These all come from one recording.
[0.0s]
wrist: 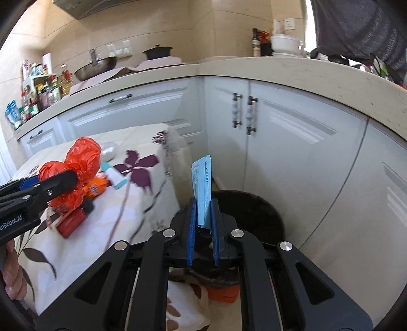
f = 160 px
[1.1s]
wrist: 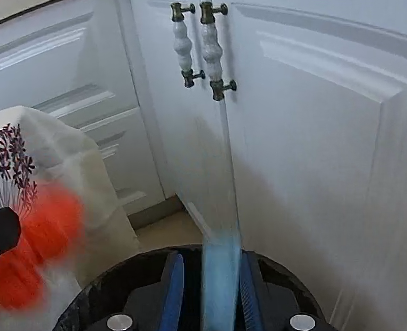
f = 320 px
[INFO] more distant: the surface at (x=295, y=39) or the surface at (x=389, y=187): The surface at (x=295, y=39).
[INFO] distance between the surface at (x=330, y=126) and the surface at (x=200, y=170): 16.1 in.
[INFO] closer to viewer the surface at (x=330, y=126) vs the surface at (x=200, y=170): The surface at (x=330, y=126).
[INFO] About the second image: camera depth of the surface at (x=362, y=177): 9.2 in.
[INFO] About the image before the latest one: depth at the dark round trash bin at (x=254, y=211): 16.7 in.
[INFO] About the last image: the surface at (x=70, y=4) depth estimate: 23.7 in.
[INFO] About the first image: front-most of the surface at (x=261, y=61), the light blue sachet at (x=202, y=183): The light blue sachet at (x=202, y=183).
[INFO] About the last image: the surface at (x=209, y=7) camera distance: 12.3 in.
